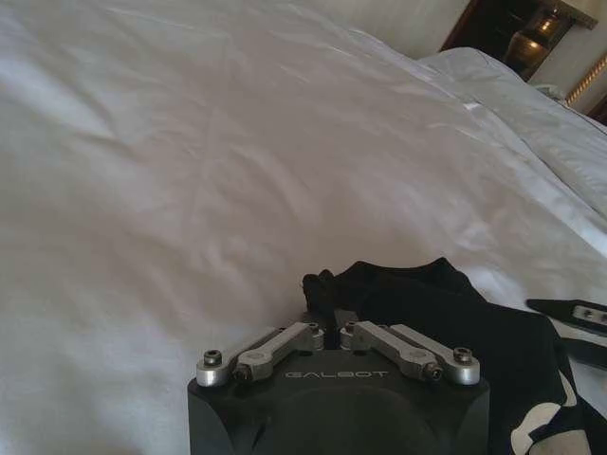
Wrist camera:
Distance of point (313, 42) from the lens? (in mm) 797 millimetres
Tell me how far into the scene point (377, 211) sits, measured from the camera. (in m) 0.388 metres
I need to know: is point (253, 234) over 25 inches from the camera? No
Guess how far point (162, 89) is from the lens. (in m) 0.368 metres
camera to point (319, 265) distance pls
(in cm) 29.0 centimetres
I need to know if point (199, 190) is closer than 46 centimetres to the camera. Yes
